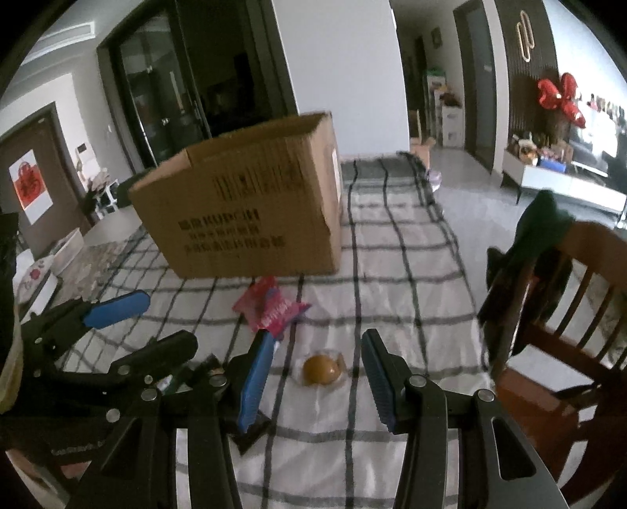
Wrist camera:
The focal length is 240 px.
> whats closer to the camera the point at [324, 109] or the point at [241, 340]
The point at [241, 340]
> If you measured from the camera, how much farther would the point at [492, 116] be than the point at [292, 376] in centimeters?
147.5 cm
> 100 cm — is the point at [422, 147] closer than that to the camera? (Y/N)
N
> Depth estimate for the point at [295, 438], please. (Unit: centimeters)
14.5 cm
> Measure the straight-line distance from the point at [492, 116] to the point at [324, 109]. (Unit: centimeters)
205.6 cm
> What's the depth of the point at [187, 127] in this frame in centimeters?
135.4 cm
> What's the length of the vector from the point at [187, 127] to the point at [241, 340] in centimeters?
181.5 cm
